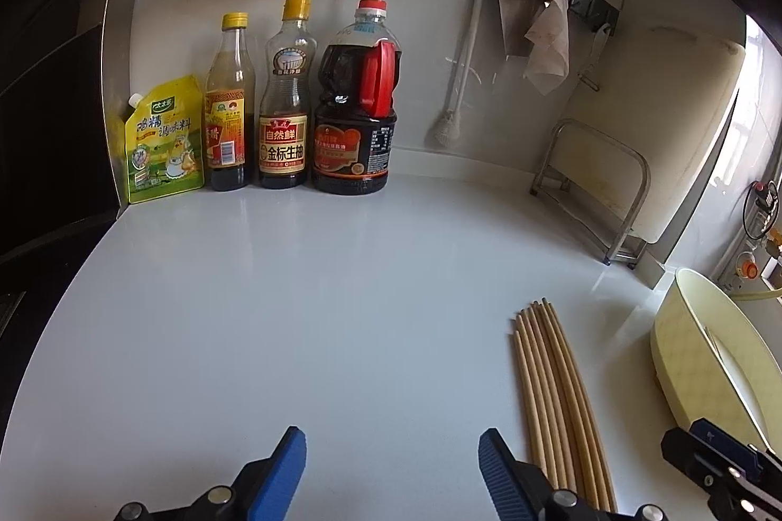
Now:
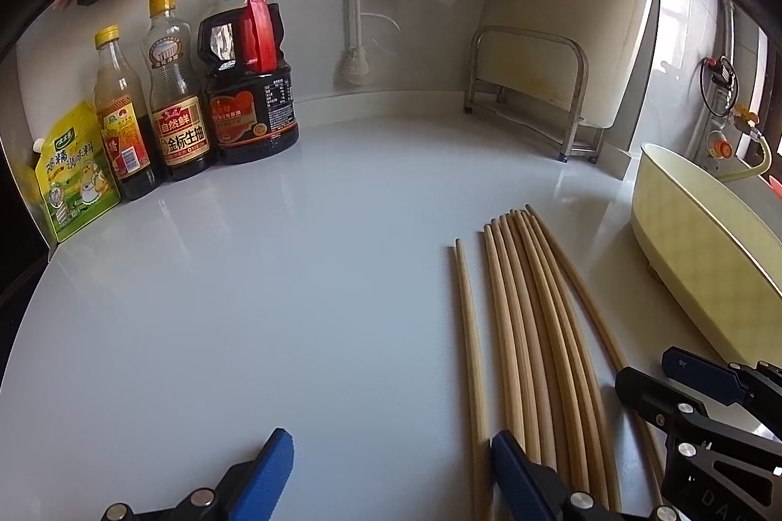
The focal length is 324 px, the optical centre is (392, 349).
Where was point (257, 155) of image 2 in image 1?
[348, 190]
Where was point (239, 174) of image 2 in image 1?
[330, 205]
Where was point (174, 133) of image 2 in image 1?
[276, 144]
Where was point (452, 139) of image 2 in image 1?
[518, 222]
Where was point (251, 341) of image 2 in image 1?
[345, 371]
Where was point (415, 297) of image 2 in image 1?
[477, 368]
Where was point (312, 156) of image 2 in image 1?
[393, 203]
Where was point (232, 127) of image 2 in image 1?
[334, 158]
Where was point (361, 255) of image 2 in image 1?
[438, 321]
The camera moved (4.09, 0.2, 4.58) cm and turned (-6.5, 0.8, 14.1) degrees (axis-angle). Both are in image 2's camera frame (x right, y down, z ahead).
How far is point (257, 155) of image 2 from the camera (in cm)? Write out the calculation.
Same point in image 1: (348, 190)
Lens distortion: too large to triangulate
Depth ≈ 29.0 cm
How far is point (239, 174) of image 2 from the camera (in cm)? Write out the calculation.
Same point in image 1: (330, 205)
Lens distortion: too large to triangulate
Depth ≈ 27.6 cm
